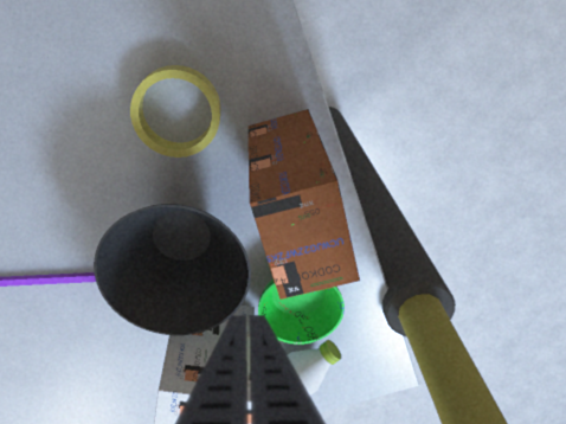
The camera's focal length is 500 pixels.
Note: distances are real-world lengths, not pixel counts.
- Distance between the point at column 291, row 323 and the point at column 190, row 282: 151 mm
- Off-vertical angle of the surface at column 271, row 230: 90°
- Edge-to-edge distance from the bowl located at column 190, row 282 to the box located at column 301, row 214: 32 mm
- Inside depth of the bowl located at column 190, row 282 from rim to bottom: 82 mm
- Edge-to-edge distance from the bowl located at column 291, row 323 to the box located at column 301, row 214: 85 mm
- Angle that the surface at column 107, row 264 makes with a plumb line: 25°
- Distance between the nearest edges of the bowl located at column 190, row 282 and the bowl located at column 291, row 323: 51 mm
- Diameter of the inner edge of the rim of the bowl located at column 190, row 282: 161 mm
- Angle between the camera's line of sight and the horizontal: 63°
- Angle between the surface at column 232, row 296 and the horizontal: 65°
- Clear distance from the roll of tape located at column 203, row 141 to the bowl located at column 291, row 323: 180 mm
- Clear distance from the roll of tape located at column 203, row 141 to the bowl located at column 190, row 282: 51 mm
